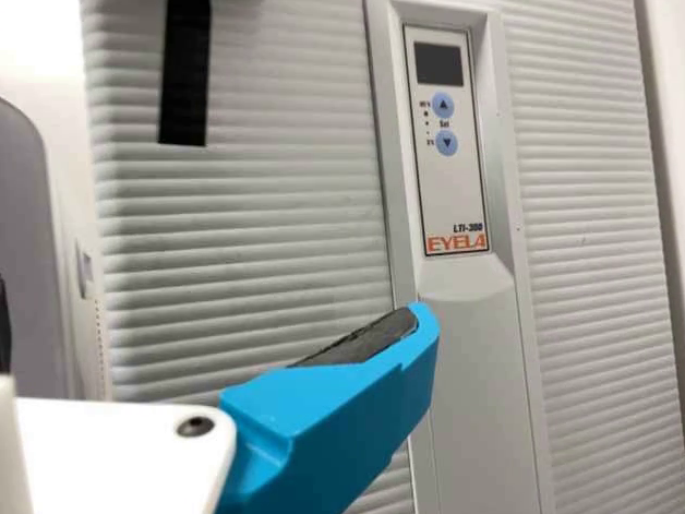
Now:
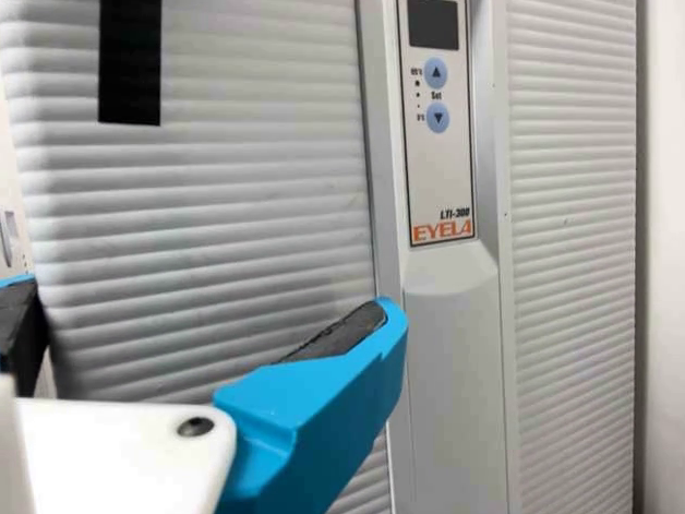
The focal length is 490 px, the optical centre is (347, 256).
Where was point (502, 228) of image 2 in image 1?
[515, 243]
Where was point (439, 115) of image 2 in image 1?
[447, 140]
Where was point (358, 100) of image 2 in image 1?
[372, 128]
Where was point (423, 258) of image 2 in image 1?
[438, 267]
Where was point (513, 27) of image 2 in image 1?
[514, 66]
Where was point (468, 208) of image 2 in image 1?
[481, 224]
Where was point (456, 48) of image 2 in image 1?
[461, 84]
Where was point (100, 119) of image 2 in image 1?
[160, 141]
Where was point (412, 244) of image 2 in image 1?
[427, 254]
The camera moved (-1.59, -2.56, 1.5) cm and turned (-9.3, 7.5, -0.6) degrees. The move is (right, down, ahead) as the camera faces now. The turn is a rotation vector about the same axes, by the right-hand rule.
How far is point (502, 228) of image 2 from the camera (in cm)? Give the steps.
In image 1: (515, 243)
Lens distortion: small
With the camera's turn undone = (515, 243) rotated by (9.3, -7.5, 0.6) degrees = (449, 166)
Parallax in y = 166 - 228 = -62 px
Pixels from centre = 166 - 256 = -90 px
Depth = (focal length * move down - pixels from centre * move ahead) / parallax = (490 * (-2.56) - (-90) * 1.5) / (-62) = (-1254.4 - (-135)) / (-62) = -1119.4 / (-62) = 18.1 cm
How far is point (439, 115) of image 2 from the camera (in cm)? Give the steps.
In image 1: (447, 140)
Lens distortion: small
With the camera's turn undone = (447, 140) rotated by (9.3, -7.5, 0.6) degrees = (387, 56)
Parallax in y = 56 - 115 = -59 px
Pixels from centre = 56 - 256 = -200 px
Depth = (focal length * move down - pixels from centre * move ahead) / parallax = (490 * (-2.56) - (-200) * 1.5) / (-59) = (-1254.4 - (-300)) / (-59) = -954.4 / (-59) = 16.2 cm
